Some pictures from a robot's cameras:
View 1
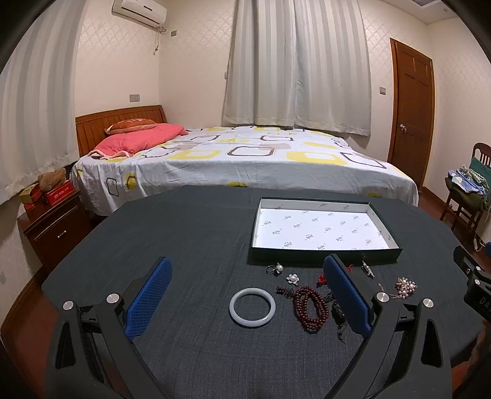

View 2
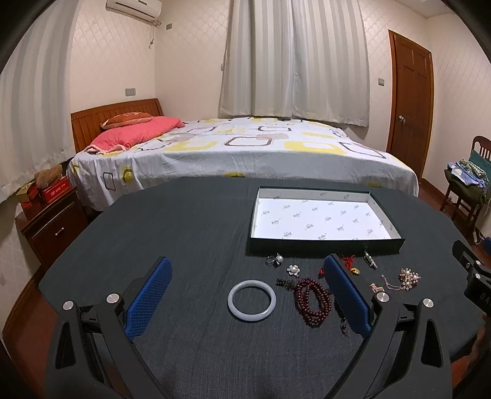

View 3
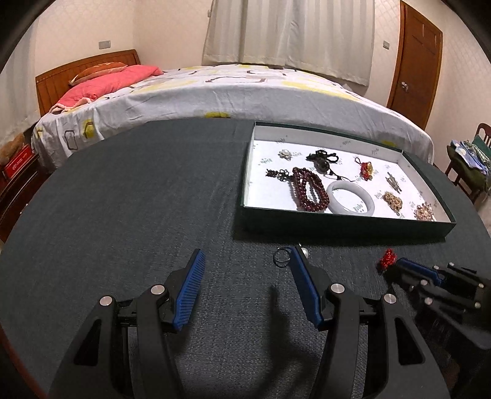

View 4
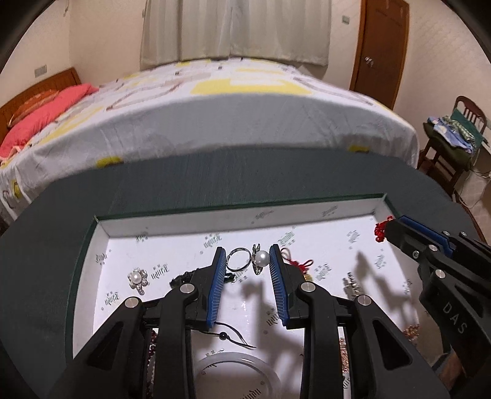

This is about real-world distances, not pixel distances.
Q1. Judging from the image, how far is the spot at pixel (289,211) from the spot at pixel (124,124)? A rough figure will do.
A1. 14 inches

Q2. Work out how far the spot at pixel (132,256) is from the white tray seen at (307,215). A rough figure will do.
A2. 7 inches

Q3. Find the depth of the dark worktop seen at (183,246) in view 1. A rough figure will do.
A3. 15 inches

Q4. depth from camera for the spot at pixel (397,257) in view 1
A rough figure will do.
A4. 12 inches

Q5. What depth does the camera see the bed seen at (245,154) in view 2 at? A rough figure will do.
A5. 28 inches

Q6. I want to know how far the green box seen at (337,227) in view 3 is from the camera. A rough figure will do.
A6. 6 inches

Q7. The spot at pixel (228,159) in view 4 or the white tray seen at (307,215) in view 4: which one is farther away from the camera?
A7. the spot at pixel (228,159) in view 4

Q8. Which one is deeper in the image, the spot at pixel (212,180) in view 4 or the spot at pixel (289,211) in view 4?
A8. the spot at pixel (212,180) in view 4

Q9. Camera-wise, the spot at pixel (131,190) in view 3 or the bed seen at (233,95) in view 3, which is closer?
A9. the spot at pixel (131,190) in view 3

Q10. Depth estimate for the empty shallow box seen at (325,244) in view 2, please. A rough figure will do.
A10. 12 inches

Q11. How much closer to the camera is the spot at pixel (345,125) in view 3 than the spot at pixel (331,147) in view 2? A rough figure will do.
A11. 11 inches

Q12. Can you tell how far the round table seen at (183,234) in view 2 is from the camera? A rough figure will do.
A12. 15 inches

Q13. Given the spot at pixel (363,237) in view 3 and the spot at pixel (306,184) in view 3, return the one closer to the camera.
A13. the spot at pixel (363,237) in view 3

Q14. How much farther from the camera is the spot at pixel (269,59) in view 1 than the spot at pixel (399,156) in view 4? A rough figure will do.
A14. 44 inches

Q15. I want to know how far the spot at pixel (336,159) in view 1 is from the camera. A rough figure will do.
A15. 30 inches

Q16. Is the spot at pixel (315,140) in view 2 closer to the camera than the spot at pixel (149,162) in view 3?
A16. nope

